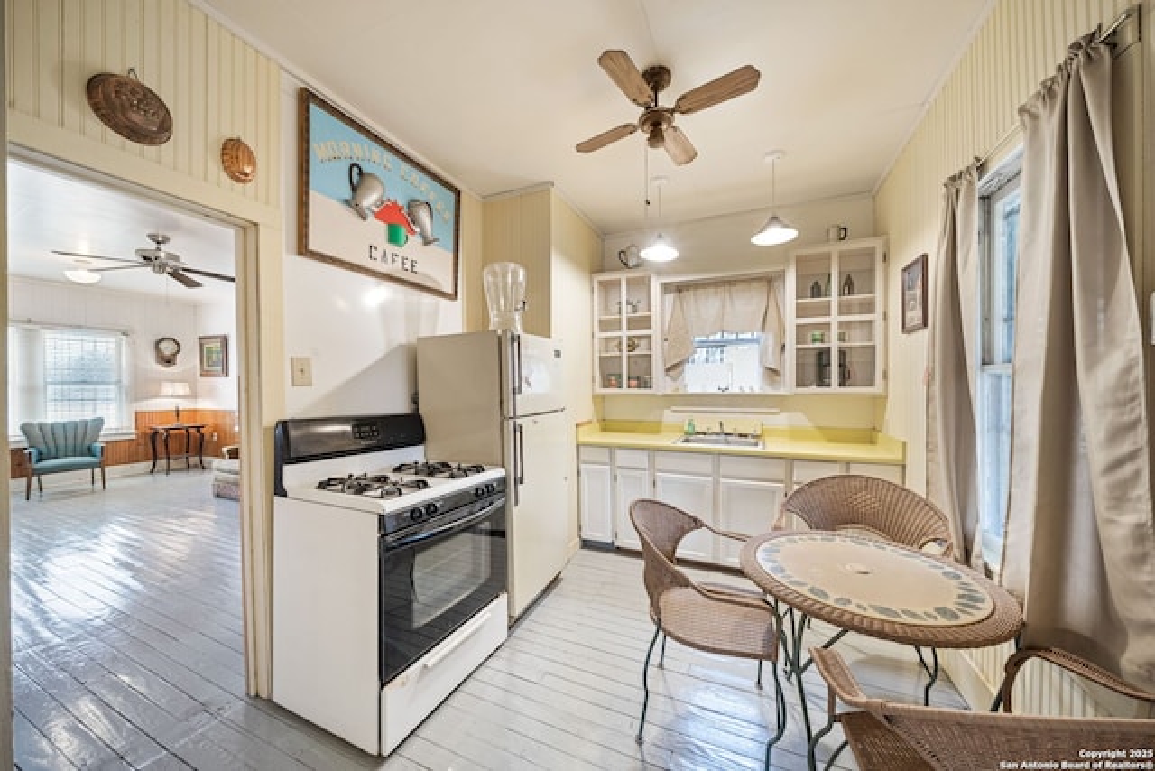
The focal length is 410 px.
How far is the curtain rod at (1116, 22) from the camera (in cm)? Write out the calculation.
Edges: (1098, 40), (1138, 8)
Physical span ≈ 12.9 cm
Span in pixels = √((1138 - 1098)² + (40 - 8)²) = 51 px
Distance from the camera = focal length · physical span / span in pixels = 410 · 12.9 / 51 = 103.7 cm
